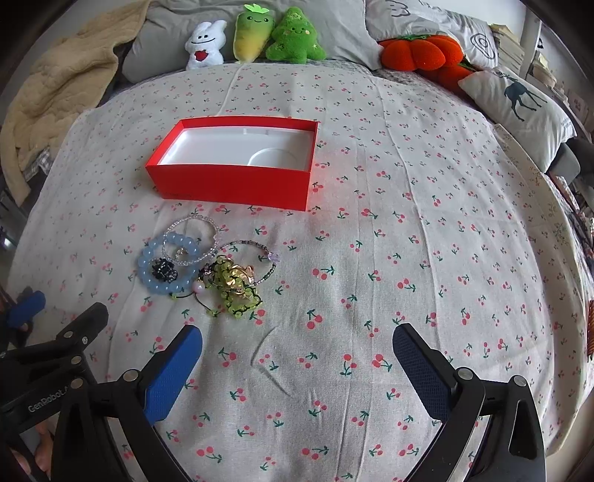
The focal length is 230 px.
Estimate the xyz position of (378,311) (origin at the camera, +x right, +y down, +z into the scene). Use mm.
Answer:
(68, 43, 183)

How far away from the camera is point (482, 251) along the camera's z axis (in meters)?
0.22

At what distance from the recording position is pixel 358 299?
188 millimetres

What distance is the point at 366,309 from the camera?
7.26 inches

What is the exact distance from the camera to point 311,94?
13.22 inches

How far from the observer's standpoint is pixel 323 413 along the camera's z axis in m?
0.14

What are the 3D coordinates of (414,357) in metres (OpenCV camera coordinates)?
(0.049, 0.041, 0.082)

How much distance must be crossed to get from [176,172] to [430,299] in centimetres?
27.9

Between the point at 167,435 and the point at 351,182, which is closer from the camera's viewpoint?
the point at 167,435

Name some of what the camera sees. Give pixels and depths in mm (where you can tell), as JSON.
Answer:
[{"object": "deer pillow", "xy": [520, 104]}, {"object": "open red box", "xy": [238, 185], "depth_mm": 211}, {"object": "clear crystal bracelet", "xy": [197, 223]}, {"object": "orange pumpkin cushion", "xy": [416, 52]}, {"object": "pale blue bead bracelet", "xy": [149, 271]}]

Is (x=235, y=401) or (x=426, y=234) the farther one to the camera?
(x=426, y=234)

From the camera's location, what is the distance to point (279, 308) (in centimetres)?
18.5

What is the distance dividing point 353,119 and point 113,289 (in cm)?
42.1

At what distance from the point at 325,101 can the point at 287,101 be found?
7.0cm

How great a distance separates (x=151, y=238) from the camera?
0.684ft

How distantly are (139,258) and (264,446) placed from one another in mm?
207

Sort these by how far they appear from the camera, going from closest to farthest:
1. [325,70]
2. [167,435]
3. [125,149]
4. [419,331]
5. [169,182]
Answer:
[167,435] → [419,331] → [169,182] → [125,149] → [325,70]

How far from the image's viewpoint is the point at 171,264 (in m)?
0.19
